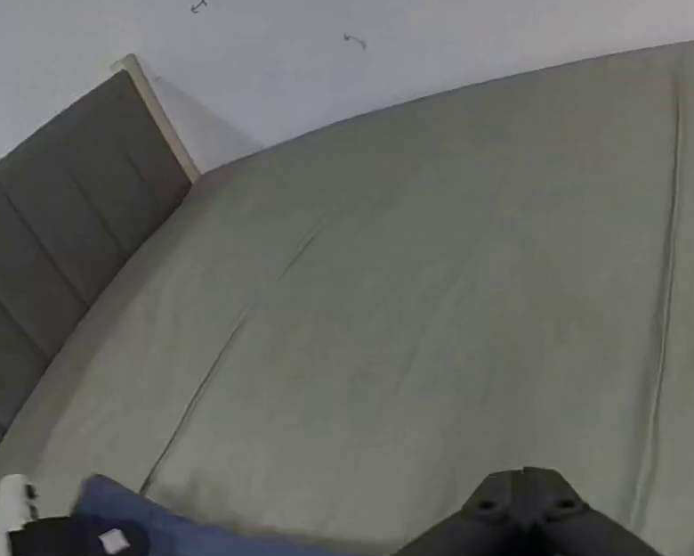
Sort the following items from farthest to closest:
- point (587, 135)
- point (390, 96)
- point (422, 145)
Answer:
point (390, 96) → point (422, 145) → point (587, 135)

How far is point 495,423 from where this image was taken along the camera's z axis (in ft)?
1.205

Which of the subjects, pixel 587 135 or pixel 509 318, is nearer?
pixel 509 318

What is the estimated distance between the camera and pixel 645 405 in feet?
1.013

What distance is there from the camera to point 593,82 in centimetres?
76.1

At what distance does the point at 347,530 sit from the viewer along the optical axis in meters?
0.362

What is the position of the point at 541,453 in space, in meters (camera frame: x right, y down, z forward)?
(0.133, 0.127, 0.328)

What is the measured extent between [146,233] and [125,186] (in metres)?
0.121

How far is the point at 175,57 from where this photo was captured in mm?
1204

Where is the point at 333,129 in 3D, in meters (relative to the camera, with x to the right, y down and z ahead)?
(-0.042, -0.333, 1.136)

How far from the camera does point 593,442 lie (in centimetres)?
31.2

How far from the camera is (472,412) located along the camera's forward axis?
38.6cm

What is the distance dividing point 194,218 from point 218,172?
0.826 feet

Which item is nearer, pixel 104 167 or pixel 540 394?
pixel 540 394

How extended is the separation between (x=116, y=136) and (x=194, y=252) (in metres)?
0.469

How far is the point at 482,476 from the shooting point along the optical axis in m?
0.340

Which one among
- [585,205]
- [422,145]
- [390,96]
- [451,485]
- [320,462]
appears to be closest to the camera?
[451,485]

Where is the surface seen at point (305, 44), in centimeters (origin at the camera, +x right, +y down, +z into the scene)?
(-11.9, -51.5, 107.6)

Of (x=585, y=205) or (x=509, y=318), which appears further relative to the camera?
(x=585, y=205)

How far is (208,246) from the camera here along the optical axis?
0.936 m

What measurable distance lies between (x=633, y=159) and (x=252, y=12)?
91.1 centimetres

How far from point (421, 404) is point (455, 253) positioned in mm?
201

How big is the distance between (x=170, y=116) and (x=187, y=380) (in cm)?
93.8
